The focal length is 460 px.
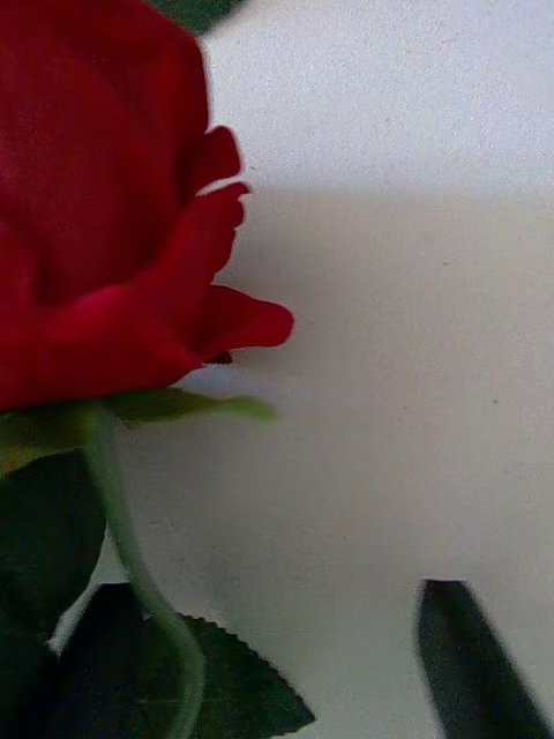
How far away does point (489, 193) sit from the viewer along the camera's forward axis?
11.5 cm

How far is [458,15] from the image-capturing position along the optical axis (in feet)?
0.392

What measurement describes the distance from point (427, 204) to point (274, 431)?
0.070 metres

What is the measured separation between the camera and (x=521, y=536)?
0.350 ft

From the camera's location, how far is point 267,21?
0.127 m

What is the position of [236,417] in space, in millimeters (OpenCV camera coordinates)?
(-9, 12, 118)

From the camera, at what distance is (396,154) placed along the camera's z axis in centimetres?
11.9

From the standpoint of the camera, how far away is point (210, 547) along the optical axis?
11.6 centimetres

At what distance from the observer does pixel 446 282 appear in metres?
0.114

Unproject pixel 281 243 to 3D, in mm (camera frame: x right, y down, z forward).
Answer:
(3, -34, 121)

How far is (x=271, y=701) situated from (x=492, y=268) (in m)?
0.120

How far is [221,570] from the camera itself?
0.115 m

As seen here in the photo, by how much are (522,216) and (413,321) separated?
0.038 meters

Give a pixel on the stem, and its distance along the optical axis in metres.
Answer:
(140, 565), 0.117 metres

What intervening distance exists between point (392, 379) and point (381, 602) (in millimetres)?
55
